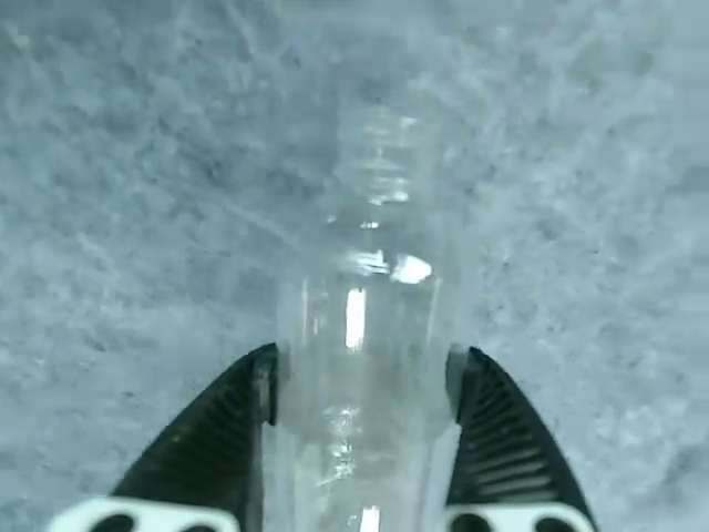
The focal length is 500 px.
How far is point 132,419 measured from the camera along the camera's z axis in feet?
0.46

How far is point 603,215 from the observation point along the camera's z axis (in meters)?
0.12

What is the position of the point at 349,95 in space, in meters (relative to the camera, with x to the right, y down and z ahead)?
(-0.004, -0.037, 0.108)

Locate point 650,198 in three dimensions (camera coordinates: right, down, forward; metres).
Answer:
(0.066, -0.016, 0.116)

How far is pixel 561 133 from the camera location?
11.1 centimetres

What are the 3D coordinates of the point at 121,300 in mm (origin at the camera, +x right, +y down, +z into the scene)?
(-62, 9, 127)

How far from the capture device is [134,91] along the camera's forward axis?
107mm

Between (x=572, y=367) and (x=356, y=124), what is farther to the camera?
(x=572, y=367)

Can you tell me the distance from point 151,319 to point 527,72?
0.351 ft

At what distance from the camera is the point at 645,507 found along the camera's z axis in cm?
15.2

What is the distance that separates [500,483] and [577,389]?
0.07 m

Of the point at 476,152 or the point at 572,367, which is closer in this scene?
the point at 476,152

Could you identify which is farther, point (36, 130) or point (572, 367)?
point (572, 367)

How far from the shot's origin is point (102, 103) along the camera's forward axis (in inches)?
4.26

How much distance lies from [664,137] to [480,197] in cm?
4.2

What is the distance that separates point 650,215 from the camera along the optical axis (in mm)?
118

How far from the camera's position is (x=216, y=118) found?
10.9 cm

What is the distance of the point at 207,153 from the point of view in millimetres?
112

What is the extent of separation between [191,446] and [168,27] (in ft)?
0.27

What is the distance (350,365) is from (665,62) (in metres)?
0.10

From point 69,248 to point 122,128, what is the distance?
0.110 ft
